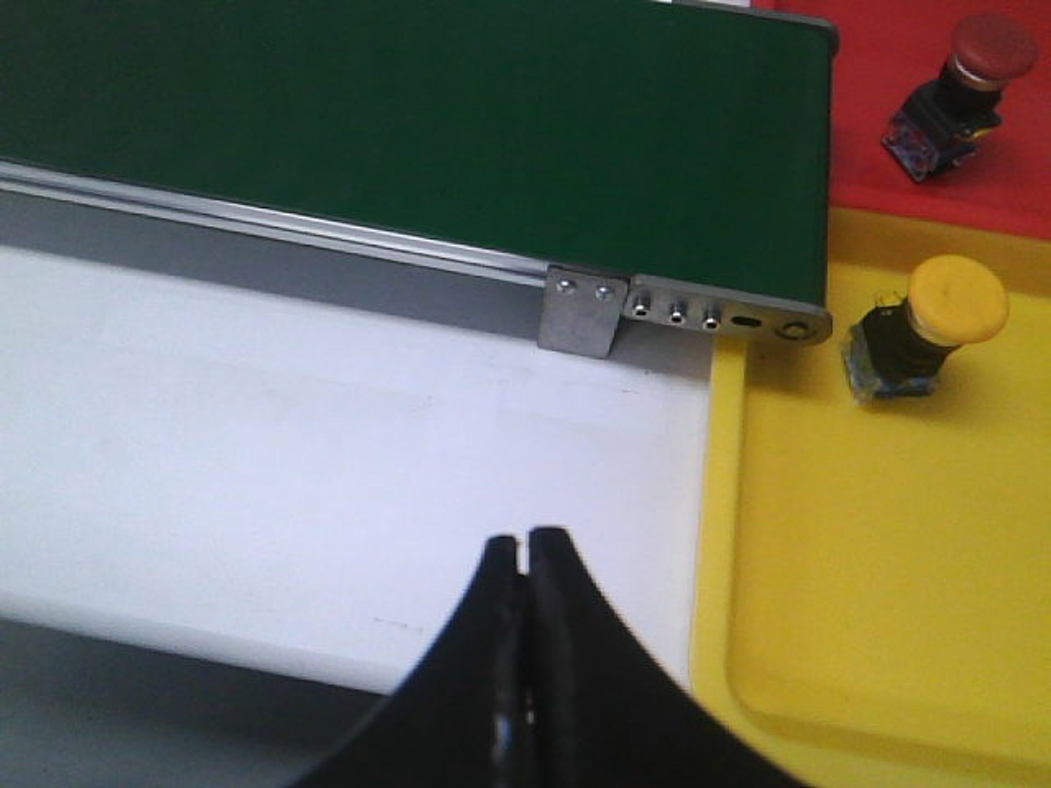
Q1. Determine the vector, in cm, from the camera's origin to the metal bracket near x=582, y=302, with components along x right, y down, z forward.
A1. (2.6, -3.0, 33.4)

